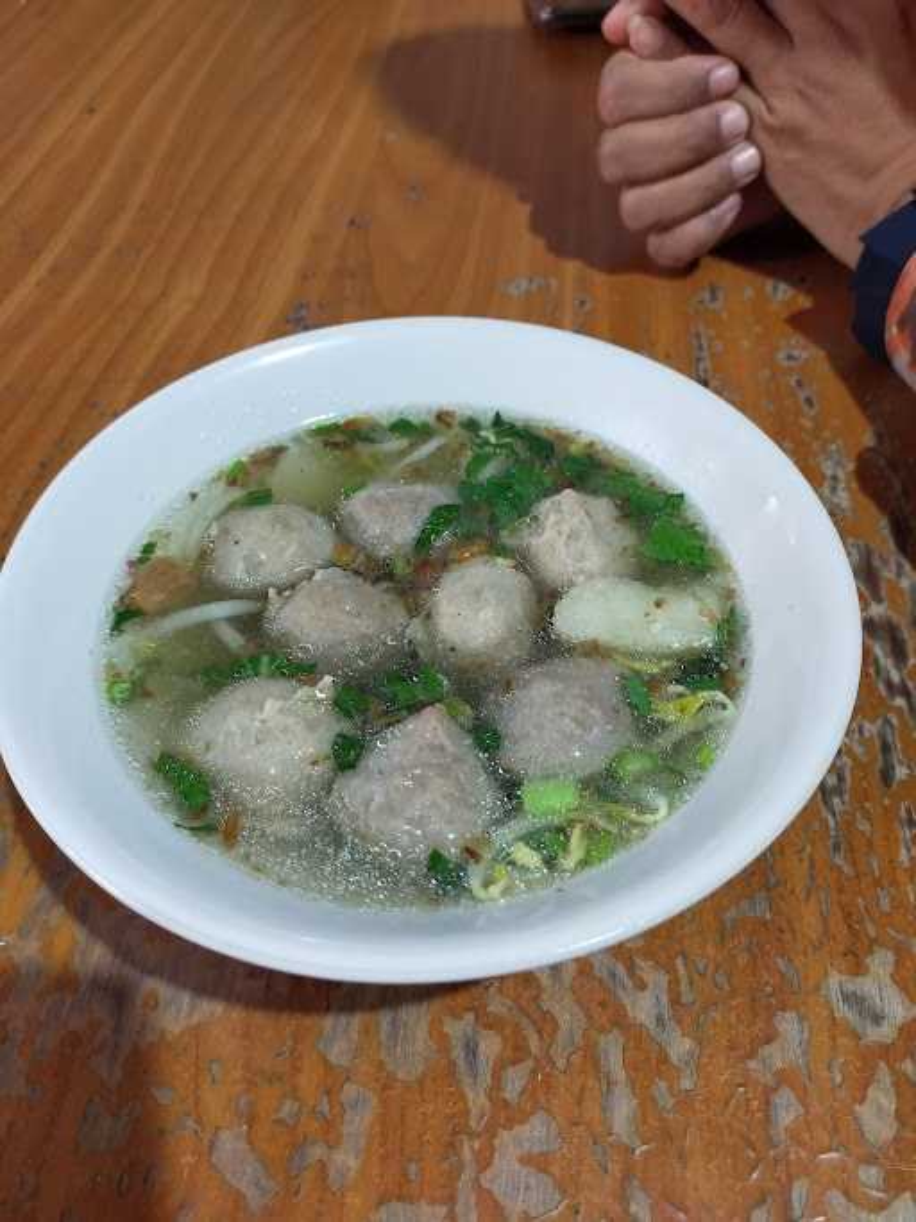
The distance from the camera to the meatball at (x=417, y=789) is 37.9 centimeters.
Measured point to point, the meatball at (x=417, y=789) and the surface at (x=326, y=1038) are 6.0 centimeters apart.
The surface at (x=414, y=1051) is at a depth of 36.8 centimeters.
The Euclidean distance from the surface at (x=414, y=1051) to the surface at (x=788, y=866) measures 10.2 centimeters.
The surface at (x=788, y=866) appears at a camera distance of 39.7 centimeters.
